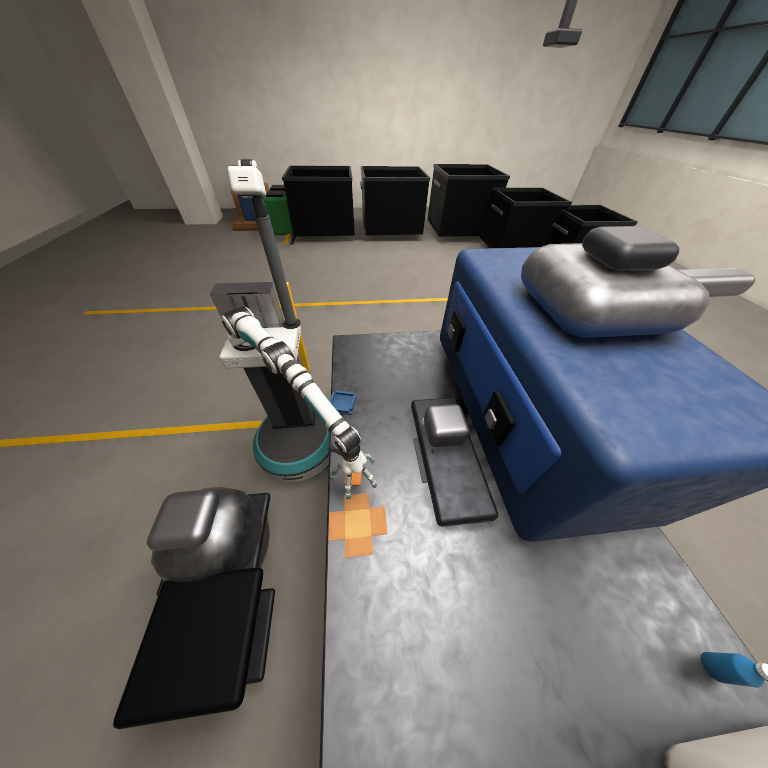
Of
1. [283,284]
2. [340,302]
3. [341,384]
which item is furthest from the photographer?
[340,302]

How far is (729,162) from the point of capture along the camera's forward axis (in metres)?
4.151

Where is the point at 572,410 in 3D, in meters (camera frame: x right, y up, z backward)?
(0.494, -0.069, -0.711)

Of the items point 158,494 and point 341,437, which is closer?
point 341,437

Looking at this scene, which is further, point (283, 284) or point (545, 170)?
point (545, 170)

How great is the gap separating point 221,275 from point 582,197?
835.6 cm

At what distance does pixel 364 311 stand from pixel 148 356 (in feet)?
8.025

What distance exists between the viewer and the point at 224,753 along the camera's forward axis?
1191 millimetres

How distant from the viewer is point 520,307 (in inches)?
39.73

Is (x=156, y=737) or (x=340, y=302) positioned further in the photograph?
(x=340, y=302)

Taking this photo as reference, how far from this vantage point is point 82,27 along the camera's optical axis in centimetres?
440.2

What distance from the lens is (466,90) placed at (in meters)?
5.394

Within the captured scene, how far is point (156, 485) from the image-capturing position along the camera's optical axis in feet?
6.479

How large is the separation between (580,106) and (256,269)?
7.535 m

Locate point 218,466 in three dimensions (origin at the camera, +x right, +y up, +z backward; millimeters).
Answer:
(-1270, -633, -2083)

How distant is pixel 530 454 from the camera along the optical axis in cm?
86.0

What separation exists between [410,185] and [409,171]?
0.931m

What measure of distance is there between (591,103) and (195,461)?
9.479 m

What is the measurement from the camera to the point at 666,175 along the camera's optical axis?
16.139ft

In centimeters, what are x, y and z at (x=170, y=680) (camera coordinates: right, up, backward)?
(-79.5, -110.5, -101.2)

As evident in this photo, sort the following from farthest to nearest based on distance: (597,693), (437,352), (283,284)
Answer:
(437,352) → (283,284) → (597,693)

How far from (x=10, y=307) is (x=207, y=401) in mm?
3458

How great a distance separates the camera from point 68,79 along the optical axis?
4.769 m
